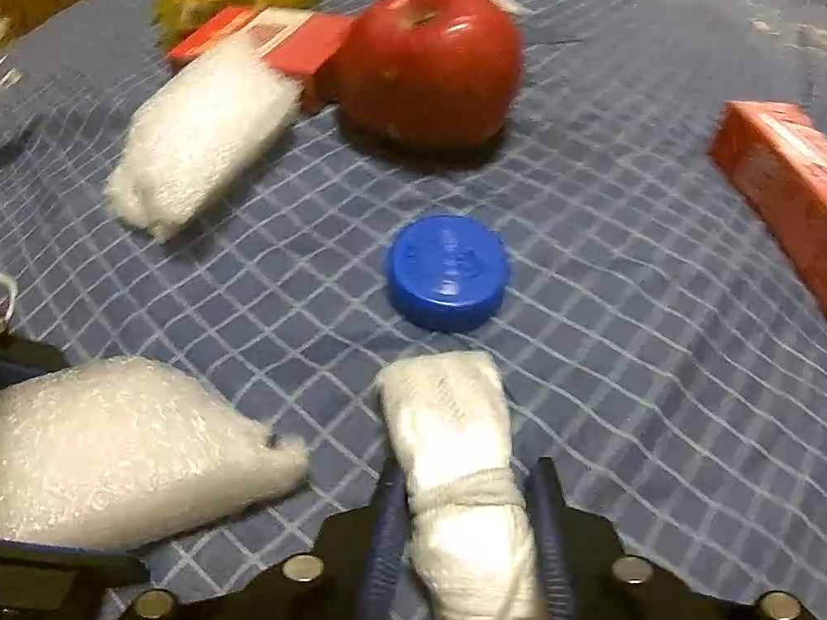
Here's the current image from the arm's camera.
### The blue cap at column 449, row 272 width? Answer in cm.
3.7 centimeters

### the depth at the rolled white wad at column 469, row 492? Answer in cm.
10.6 centimeters

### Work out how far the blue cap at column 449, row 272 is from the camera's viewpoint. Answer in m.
0.148 meters

